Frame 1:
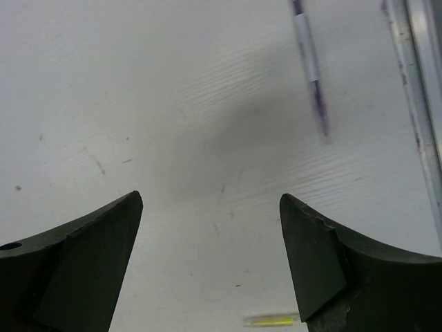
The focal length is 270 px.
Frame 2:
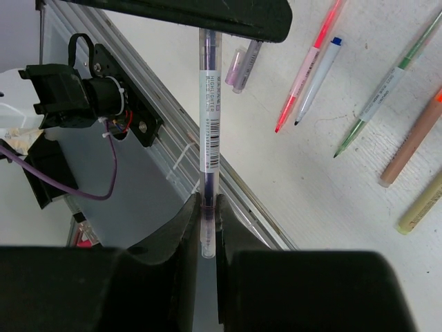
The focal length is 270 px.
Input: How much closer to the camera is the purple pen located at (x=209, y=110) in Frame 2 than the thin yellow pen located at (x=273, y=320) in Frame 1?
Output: 17.0cm
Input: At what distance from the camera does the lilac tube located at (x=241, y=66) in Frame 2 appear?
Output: 30.2cm
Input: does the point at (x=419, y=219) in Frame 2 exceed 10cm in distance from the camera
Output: yes
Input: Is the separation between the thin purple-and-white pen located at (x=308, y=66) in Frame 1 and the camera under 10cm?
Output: no
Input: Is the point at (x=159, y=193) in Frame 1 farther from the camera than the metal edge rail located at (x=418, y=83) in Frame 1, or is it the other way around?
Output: the point at (x=159, y=193) in Frame 1
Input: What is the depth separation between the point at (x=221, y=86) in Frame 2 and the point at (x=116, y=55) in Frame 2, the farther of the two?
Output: 11.9cm
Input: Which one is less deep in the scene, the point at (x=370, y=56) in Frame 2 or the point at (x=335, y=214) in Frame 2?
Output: the point at (x=370, y=56) in Frame 2
